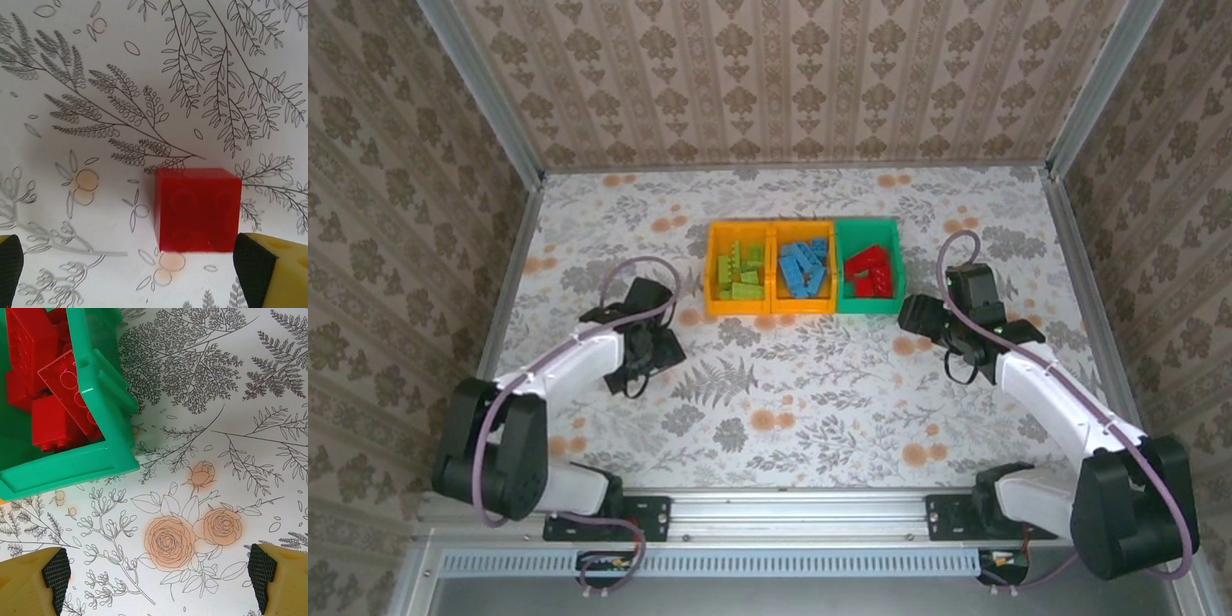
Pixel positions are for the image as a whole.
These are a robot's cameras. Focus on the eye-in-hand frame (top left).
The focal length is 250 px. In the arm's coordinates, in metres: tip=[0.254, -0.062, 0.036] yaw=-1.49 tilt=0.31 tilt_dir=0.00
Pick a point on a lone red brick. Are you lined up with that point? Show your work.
Lone red brick: at (197, 207)
Going straight down, the gripper lands at: (125, 218)
Offset right in the image ≈ 0.027 m
Offset up in the image ≈ 0.012 m
Image right, in the arm's axes = (cos(yaw), sin(yaw)) = (cos(-1.49), sin(-1.49)) = (0.081, -0.997)
Image up, in the arm's axes = (-sin(yaw), cos(yaw)) = (0.997, 0.081)
Move = offset right × image right + offset up × image up = 0.027 × (0.081, -0.997) + 0.012 × (0.997, 0.081) = (0.014, -0.026) m
New position = tip + move = (0.254, -0.062) + (0.014, -0.026) = (0.268, -0.088) m
Distance to move = √(0.014² + (-0.026)²) = 0.030 m
Lined up (within 0.02 m)? 0.030 ≥ 0.02, so no
